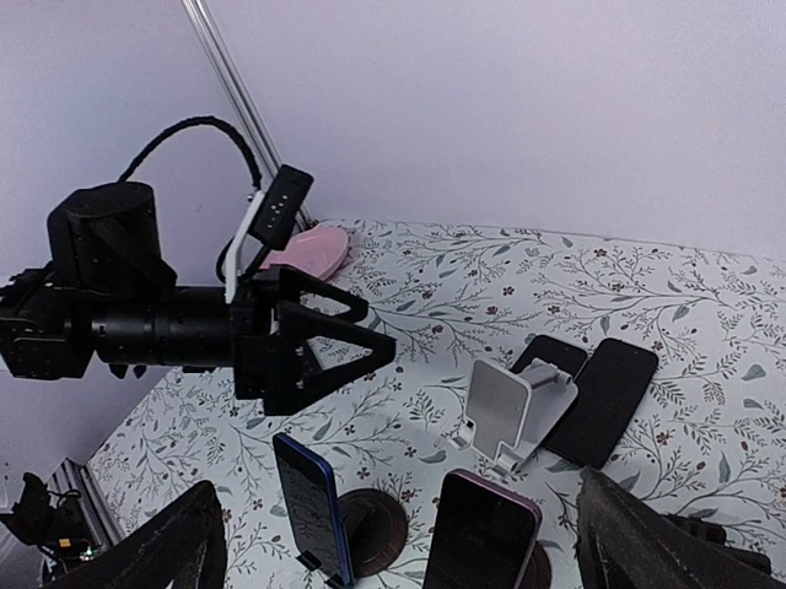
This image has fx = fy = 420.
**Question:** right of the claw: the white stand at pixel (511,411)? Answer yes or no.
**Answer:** yes

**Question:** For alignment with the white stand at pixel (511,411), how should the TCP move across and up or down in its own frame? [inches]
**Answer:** 3.7 in to the right, 5.4 in down

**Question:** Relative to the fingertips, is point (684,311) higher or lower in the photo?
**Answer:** higher

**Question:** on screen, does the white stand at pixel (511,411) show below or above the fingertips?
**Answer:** above

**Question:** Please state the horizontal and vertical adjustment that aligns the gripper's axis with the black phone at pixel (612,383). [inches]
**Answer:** 8.6 in to the right, 6.1 in down

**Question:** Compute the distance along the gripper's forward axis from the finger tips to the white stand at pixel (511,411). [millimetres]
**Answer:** 188 mm

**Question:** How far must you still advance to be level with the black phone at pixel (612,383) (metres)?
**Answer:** 0.238 m

